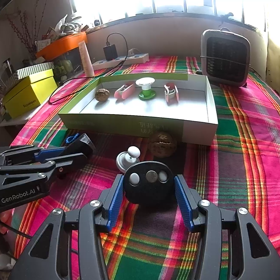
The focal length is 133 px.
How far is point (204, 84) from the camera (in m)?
0.224
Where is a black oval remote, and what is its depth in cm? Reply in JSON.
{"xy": [149, 185], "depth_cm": 11.2}
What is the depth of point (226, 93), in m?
0.230
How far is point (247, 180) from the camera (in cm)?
11.4
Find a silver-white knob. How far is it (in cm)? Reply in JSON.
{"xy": [125, 159], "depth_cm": 13.2}
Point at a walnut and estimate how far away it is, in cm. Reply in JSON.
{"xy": [162, 145], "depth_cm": 13.4}
